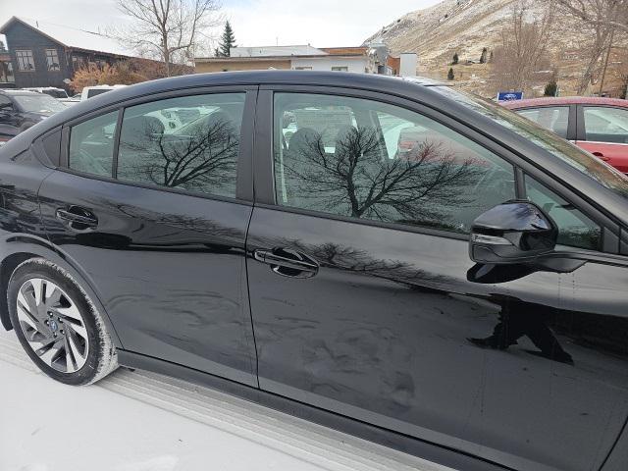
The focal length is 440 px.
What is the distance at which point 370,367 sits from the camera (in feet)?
5.17

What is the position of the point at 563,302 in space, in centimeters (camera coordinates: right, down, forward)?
(72, 20, 128)

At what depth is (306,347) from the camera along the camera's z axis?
5.52 ft

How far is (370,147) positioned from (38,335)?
202 centimetres

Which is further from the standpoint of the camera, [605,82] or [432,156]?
[605,82]

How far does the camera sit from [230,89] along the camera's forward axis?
1836 mm

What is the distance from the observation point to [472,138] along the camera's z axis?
146cm

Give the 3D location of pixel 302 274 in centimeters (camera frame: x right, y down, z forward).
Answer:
(-4, 14, 160)

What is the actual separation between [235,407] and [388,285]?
117cm

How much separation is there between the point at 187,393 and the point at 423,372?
53.0 inches

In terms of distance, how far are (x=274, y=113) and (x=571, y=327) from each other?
126cm

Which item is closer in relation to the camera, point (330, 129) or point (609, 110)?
point (330, 129)

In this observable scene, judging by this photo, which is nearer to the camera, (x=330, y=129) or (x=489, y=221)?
(x=489, y=221)

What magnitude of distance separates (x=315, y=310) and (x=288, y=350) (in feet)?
0.77

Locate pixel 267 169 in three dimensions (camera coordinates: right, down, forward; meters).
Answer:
(-0.18, -0.26, 1.72)

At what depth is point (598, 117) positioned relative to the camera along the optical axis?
529cm

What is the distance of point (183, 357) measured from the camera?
2012 millimetres

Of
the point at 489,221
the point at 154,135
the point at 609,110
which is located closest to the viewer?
the point at 489,221

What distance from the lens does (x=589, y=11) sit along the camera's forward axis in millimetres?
18766

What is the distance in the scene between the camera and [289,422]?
209cm

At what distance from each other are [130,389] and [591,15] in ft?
74.3

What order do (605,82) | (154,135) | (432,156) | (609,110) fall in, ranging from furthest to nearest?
(605,82) > (609,110) > (154,135) > (432,156)

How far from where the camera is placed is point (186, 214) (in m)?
1.82
